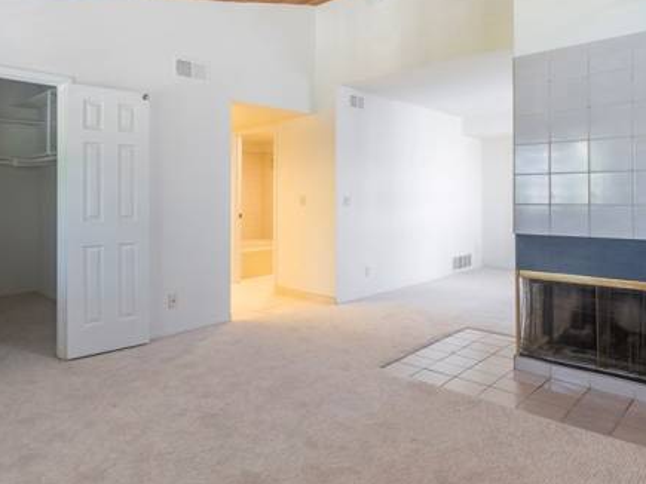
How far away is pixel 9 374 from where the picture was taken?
10.2ft

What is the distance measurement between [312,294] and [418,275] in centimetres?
187

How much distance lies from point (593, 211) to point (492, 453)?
166 centimetres

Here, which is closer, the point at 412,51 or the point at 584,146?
the point at 584,146

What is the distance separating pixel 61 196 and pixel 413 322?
10.7 ft

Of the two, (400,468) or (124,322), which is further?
(124,322)

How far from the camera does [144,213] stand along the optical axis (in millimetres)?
3759

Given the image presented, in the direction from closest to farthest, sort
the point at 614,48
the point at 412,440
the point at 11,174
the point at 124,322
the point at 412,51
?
1. the point at 412,440
2. the point at 614,48
3. the point at 124,322
4. the point at 412,51
5. the point at 11,174

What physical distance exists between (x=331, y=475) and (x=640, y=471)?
134cm

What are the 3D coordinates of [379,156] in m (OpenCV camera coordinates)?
(0.64, -1.05, 5.92)

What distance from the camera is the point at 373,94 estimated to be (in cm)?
571

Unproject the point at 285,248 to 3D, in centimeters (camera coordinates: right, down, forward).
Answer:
(-48, 6, 579)

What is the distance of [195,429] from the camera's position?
2520 millimetres

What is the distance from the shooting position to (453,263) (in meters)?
7.77

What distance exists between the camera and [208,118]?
4.28 metres

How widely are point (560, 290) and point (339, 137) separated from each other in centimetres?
269

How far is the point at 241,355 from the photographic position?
369cm

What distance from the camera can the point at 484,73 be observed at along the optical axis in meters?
4.87

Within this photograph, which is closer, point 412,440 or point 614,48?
point 412,440

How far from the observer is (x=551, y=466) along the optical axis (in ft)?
7.88

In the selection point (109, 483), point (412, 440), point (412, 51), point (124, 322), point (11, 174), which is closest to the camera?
point (109, 483)

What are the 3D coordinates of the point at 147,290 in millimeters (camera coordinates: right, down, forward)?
(-1437, 381, 3842)

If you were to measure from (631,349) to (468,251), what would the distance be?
500 centimetres
